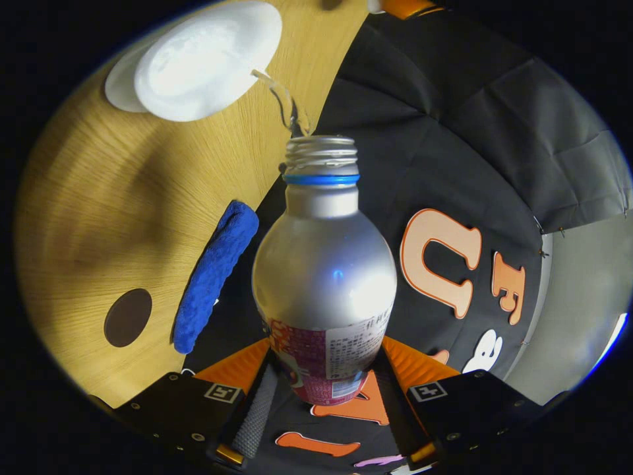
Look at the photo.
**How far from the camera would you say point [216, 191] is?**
28.6 cm

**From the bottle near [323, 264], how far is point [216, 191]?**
28.2 cm

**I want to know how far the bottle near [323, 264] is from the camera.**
6.5 cm

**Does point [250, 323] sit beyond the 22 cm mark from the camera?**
yes

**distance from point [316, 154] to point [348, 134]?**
56.6 cm

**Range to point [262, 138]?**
32.2 cm

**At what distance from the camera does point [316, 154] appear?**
6.6 cm

